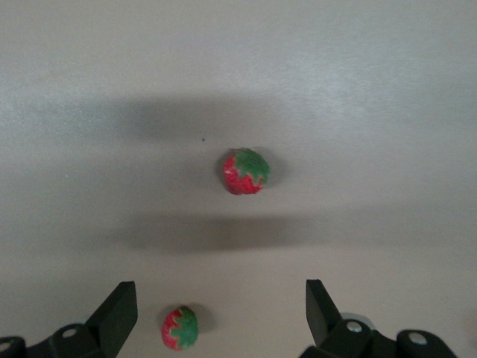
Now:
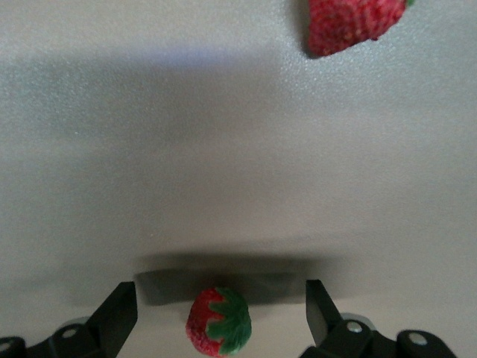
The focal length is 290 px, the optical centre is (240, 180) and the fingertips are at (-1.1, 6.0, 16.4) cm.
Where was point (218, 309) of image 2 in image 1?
[177, 321]
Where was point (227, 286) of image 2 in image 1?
[187, 308]
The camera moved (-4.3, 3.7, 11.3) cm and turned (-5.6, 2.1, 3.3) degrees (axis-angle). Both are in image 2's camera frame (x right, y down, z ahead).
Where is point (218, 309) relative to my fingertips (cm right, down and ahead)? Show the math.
Same point in image 1: (177, 321)
Lens distortion: small
Without the rotation = (177, 321) rotated by (5.6, -2.1, -3.3) degrees = (176, 292)
Disparity in x = 176 − 218 = -42 px
Pixels from centre = 176 − 240 = -64 px
Depth = (focal length × move right − pixels from centre × move ahead) ÷ disparity = (290 × (-4.3) − (-64) × 11.3) ÷ (-42) = (-1247 − (-723.2)) ÷ (-42) = -523.8 ÷ (-42) = 12.5 cm
Right of the camera = (x − centre x) × depth ÷ focal length = (218 − 240) × 12.5 ÷ 290 = -0.9 cm
Down from the camera = (y − centre y) × depth ÷ focal length = (309 − 180) × 12.5 ÷ 290 = 5.6 cm
From the fingertips = (right, down, depth) − fingertips = (-0.9, 5.6, 12.5) − (-1.1, 6.0, 16.4) = (0.2, -0.4, -3.9) cm
Between the fingers? maybe
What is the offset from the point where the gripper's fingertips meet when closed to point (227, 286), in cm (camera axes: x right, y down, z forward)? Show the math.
Same point in image 1: (187, 308)
Lens distortion: small
Without the rotation = (187, 308) rotated by (5.6, -2.1, -3.3) degrees = (185, 279)
Disparity in x = 185 − 227 = -42 px
Pixels from centre = 185 − 240 = -55 px
Depth = (focal length × move right − pixels from centre × move ahead) ÷ disparity = (290 × (-4.3) − (-55) × 11.3) ÷ (-42) = (-1247 − (-621.5)) ÷ (-42) = -625.5 ÷ (-42) = 14.9 cm
Right of the camera = (x − centre x) × depth ÷ focal length = (227 − 240) × 14.9 ÷ 290 = -0.7 cm
Down from the camera = (y − centre y) × depth ÷ focal length = (286 − 180) × 14.9 ÷ 290 = 5.4 cm
From the fingertips = (right, down, depth) − fingertips = (-0.7, 5.4, 14.9) − (-1.1, 6.0, 16.4) = (0.4, -0.6, -1.5) cm
Between the fingers? yes
